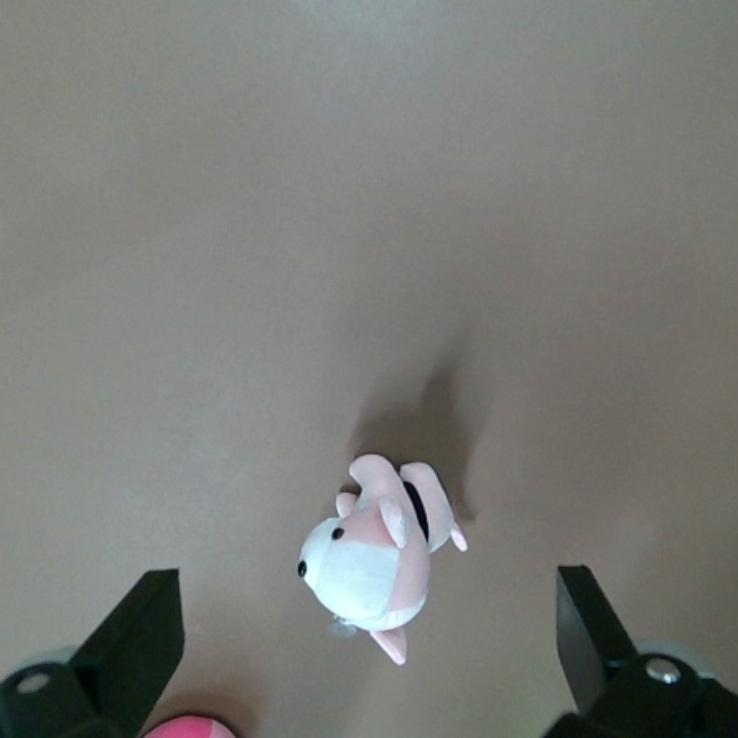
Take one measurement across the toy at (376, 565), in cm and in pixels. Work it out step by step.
Physical size ≈ 17.5 cm
Opposite edges: (341, 624), (433, 470)
Size in the image = √((433 − 341)² + (624 − 470)²) = 179 px
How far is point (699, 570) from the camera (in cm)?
72.1
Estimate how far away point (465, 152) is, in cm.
55.9
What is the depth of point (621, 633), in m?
0.117
